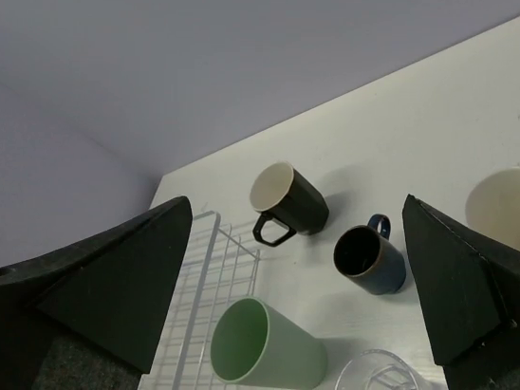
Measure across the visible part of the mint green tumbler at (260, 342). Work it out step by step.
Physical size: about 13.6 cm
Edge pixels: (212, 338), (324, 348)
Size in pixels = sqrt((324 - 212)^2 + (348 - 338)^2) = 112 px
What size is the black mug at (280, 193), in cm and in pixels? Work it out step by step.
Physical size: about 10.8 cm
Edge pixels: (271, 165), (295, 233)
Size in pixels = sqrt((295 - 271)^2 + (233 - 165)^2) = 72 px
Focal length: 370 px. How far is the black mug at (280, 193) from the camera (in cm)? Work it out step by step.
Distance from the camera = focal length * physical size / size in pixels = 370 * 10.8 / 72 = 55.5 cm
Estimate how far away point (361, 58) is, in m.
0.69
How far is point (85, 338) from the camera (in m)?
0.08
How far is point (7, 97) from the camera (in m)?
0.84
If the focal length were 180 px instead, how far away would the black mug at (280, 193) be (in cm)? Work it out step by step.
Distance from the camera = focal length * physical size / size in pixels = 180 * 10.8 / 72 = 27.0 cm
